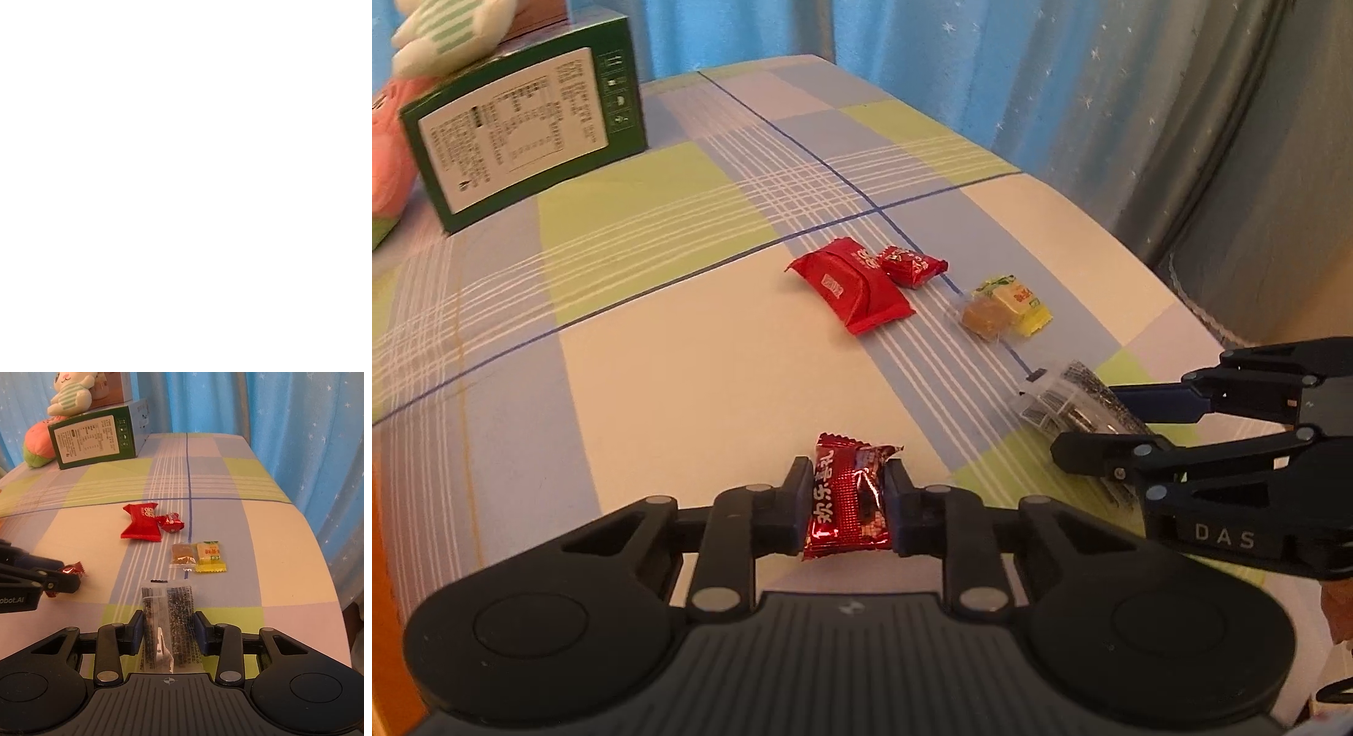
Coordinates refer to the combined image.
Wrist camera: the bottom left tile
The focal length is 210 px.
[request] What distance is the spot at column 289, row 532 from the camera at? Answer in a sentence.
[reply] It's 25 centimetres away.
[request] Give me the range from the camera to the spot at column 152, row 521. Answer in a sentence.
[reply] I'd say 25 centimetres.
[request] What's the z-distance of the spot at column 318, row 582 from the camera? Tell me briefly.
[reply] About 20 centimetres.
[request] What's the distance to the spot at column 73, row 459 from the camera position? Tell me briefly.
[reply] Roughly 41 centimetres from the viewpoint.
[request] From the camera's point of view, is the spot at column 242, row 472 more than 20 centimetres away?
[reply] yep
[request] How far does the camera sit from the spot at column 24, row 428? Answer in a sentence.
[reply] I'd say 78 centimetres.
[request] Range to the spot at column 126, row 554? Tell me briefly.
[reply] About 23 centimetres.
[request] Distance, the spot at column 242, row 472 to the spot at column 289, row 532? Answer in a sentence.
[reply] I'd say 17 centimetres.
